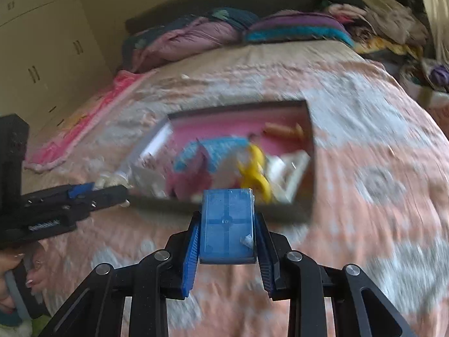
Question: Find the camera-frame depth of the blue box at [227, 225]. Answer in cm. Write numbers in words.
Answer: ten centimetres

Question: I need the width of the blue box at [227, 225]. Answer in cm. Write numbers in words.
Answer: three centimetres

